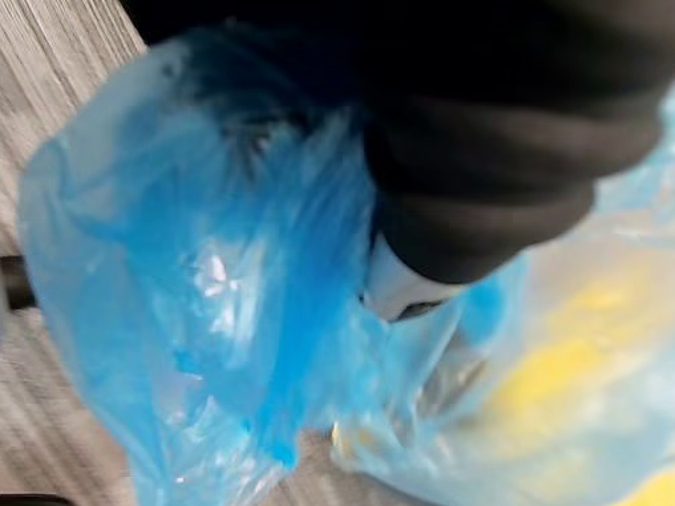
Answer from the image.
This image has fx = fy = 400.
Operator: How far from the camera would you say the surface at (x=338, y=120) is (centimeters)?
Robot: The surface at (x=338, y=120) has a depth from the camera of 8.0 cm.
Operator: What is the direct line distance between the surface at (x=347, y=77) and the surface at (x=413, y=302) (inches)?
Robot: The direct distance between the surface at (x=347, y=77) and the surface at (x=413, y=302) works out to 1.8 in.
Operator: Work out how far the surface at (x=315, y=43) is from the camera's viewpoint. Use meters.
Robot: The surface at (x=315, y=43) appears at a camera distance of 0.073 m.
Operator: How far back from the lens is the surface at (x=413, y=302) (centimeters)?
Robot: Relative to the camera, the surface at (x=413, y=302) sits at a depth of 8.2 cm.
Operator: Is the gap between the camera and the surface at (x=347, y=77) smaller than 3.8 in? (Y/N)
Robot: Y
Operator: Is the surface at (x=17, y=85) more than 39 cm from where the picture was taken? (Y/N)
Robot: Y
